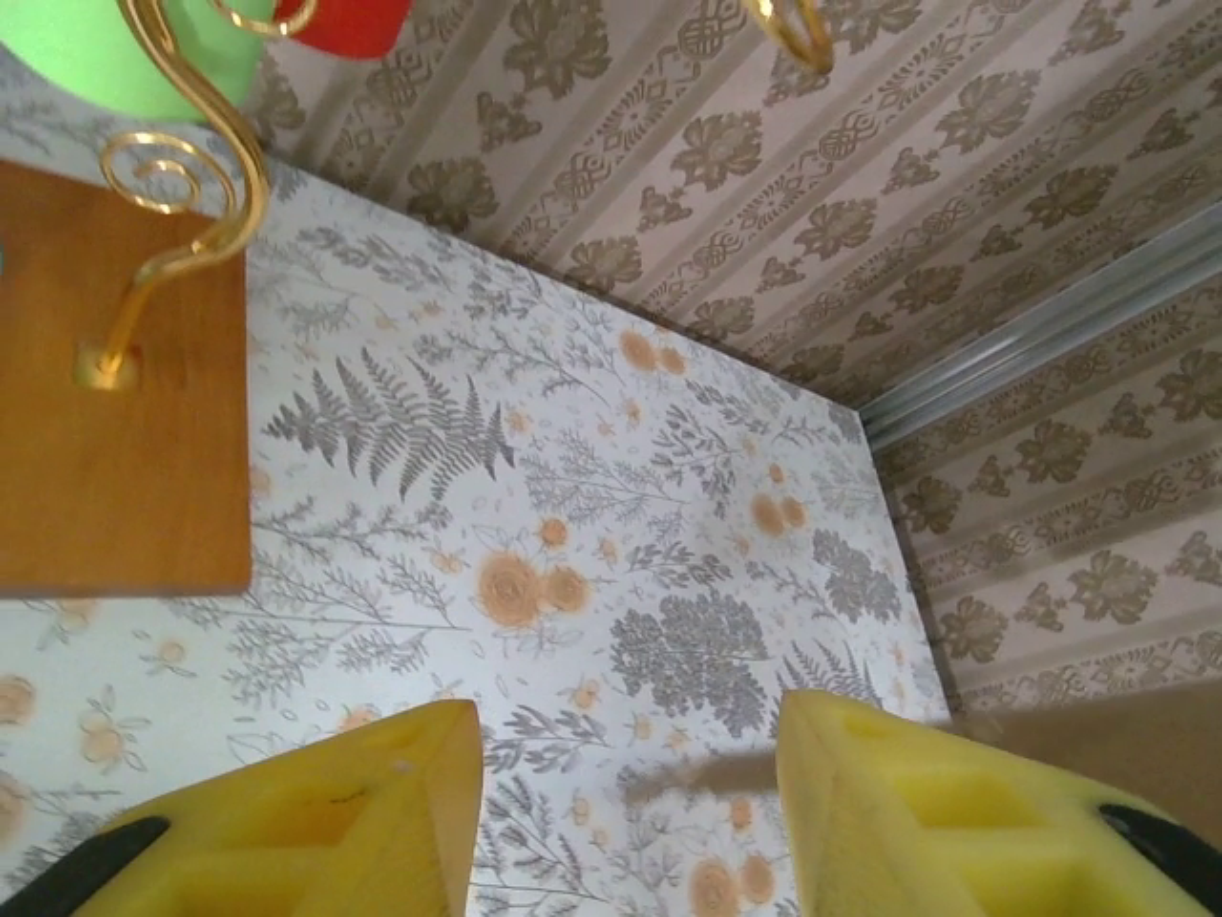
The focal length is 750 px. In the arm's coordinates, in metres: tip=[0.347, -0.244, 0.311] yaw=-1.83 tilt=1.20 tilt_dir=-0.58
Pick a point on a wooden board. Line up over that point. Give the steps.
Wooden board: at (125, 486)
Going straight down, the gripper lands at: (136, 913)
Gap right in the picture ≈ -0.063 m
Gap up in the picture ≈ 0.154 m
Picture right, in the arm's axes = (cos(yaw), sin(yaw)) = (cos(-1.83), sin(-1.83)) = (-0.256, -0.967)
Picture up, in the arm's axes = (-sin(yaw), cos(yaw)) = (0.967, -0.256)
Move = gap right × picture right + gap up × picture up = -0.063 × (-0.256, -0.967) + 0.154 × (0.967, -0.256) = (0.165, 0.021) m
Goal = tip + move = (0.347, -0.244) + (0.165, 0.021) = (0.512, -0.223) m
Distance to move = √(0.165² + 0.021²) = 0.166 m
Lined up already (within 0.02 m)? 0.166 ≥ 0.02, so no
